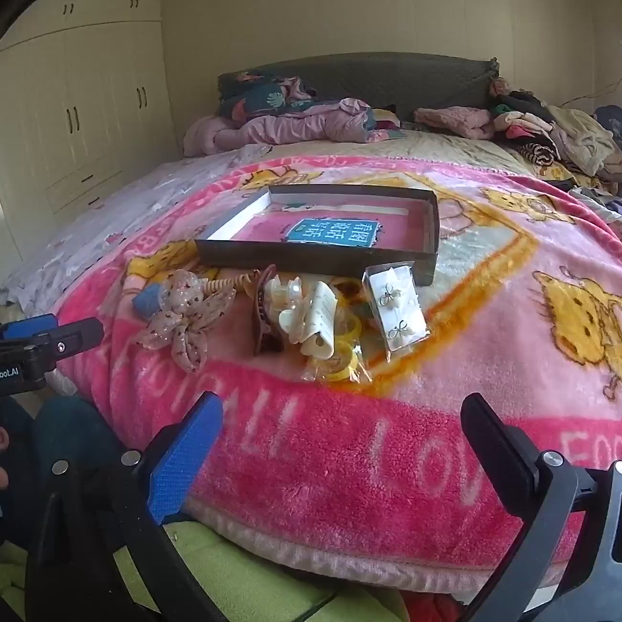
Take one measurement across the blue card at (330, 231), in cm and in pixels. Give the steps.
Actual size ≈ 12.4 cm
Edges: (290, 230), (376, 234)
Apparent size = √((376 - 290)² + (234 - 230)²) = 86 px
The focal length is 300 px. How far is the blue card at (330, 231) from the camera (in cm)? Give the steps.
Distance = focal length · actual size / apparent size = 300 · 12.4 / 86 = 43.3 cm
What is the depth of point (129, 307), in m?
0.292
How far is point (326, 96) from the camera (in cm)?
170.1
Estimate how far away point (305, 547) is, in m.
0.161
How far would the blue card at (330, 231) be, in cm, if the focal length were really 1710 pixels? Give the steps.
Distance = focal length · actual size / apparent size = 1710 · 12.4 / 86 = 246.6 cm
